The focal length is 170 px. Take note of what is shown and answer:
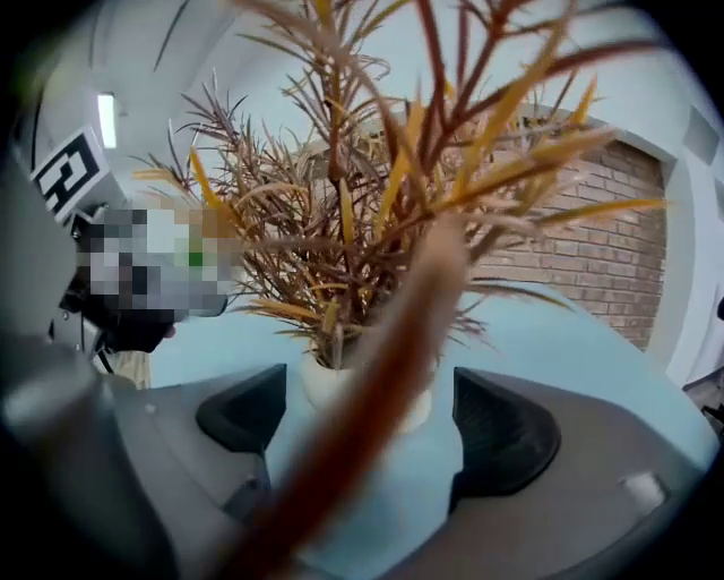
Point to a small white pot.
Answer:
(339, 382)

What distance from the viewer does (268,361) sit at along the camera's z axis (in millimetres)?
193
